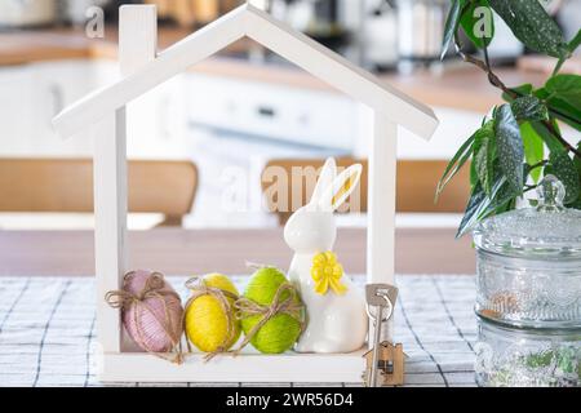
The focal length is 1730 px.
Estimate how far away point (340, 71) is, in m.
1.195
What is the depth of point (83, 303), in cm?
147.0
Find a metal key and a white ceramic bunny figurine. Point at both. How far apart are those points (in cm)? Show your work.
Metal key: at (378, 319), depth ≈ 116.2 cm
White ceramic bunny figurine: at (328, 278), depth ≈ 122.5 cm
Difference across the image ≈ 4.1 cm
Depth difference = 122.5 - 116.2 = 6.3 cm
Total distance = √(difference across the image² + depth difference²) = √(4.1² + 6.3²) = 7.5 cm
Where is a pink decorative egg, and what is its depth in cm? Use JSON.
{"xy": [152, 312], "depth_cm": 122.3}
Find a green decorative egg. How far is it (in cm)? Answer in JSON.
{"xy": [279, 323], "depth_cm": 122.0}
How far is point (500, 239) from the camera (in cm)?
118.0
